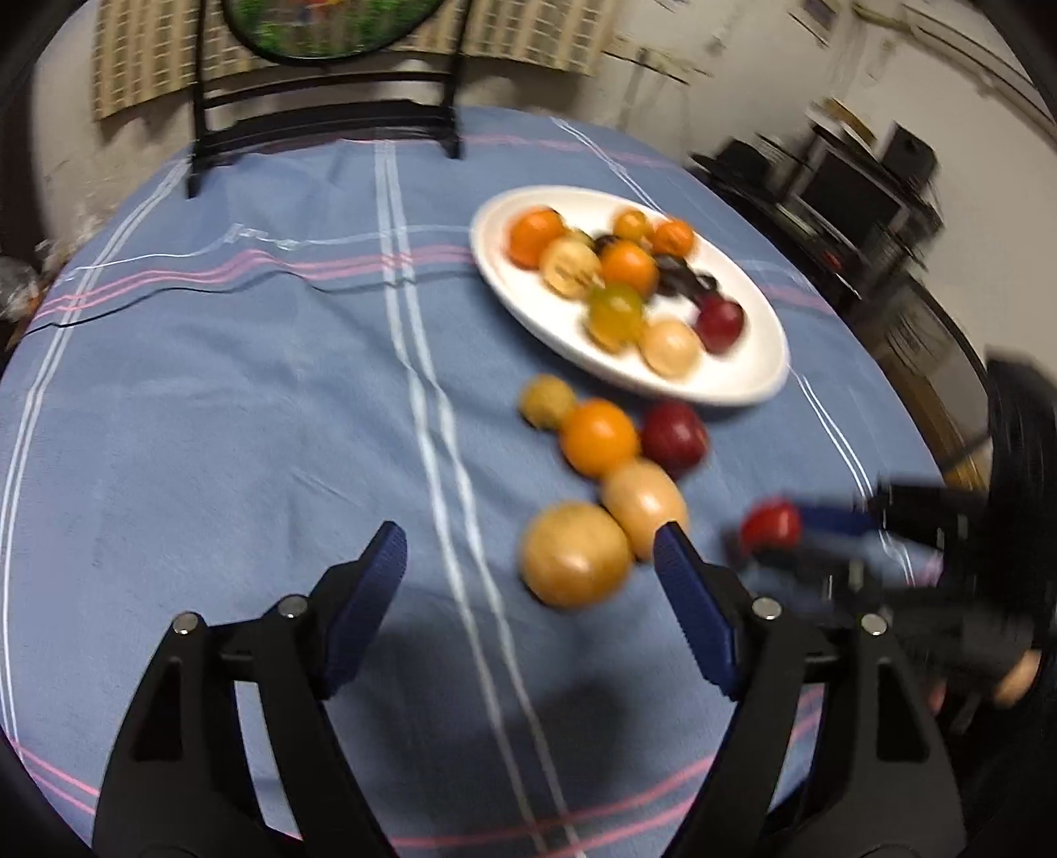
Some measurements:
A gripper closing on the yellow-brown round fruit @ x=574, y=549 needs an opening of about 4.3 cm.
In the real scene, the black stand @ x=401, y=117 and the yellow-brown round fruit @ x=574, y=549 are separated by 54.5 cm, point to point.
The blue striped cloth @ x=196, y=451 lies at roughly 15.1 cm from the camera.
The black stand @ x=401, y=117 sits 40.4 cm from the camera.
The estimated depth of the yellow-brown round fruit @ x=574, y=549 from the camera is 14.5 cm.
